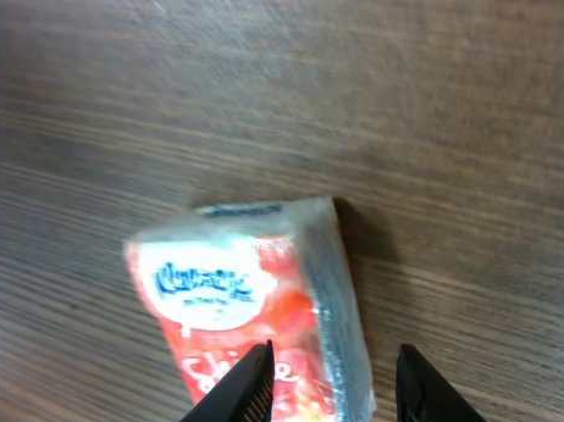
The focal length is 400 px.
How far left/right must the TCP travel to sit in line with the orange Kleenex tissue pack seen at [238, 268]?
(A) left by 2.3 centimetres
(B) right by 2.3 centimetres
A
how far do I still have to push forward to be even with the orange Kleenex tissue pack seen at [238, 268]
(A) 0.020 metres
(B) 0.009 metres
B
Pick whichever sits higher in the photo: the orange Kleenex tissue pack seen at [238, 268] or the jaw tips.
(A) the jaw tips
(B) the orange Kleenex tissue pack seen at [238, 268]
B
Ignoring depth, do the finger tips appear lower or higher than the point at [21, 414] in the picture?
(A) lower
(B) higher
B
